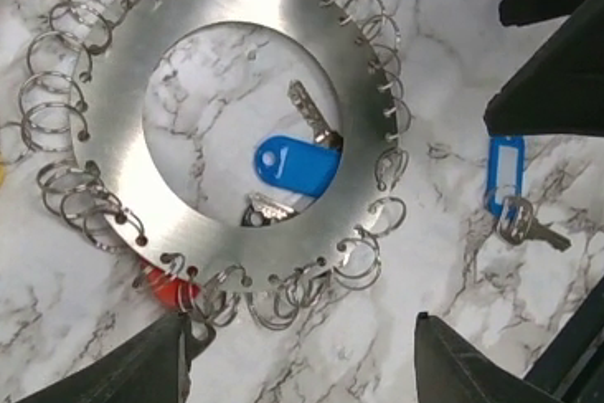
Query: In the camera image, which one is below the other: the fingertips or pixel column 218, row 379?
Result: pixel column 218, row 379
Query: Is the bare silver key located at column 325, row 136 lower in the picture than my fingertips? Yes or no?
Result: no
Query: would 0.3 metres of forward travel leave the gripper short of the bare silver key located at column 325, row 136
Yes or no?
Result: no
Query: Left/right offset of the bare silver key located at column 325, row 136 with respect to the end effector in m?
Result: right 0.006 metres
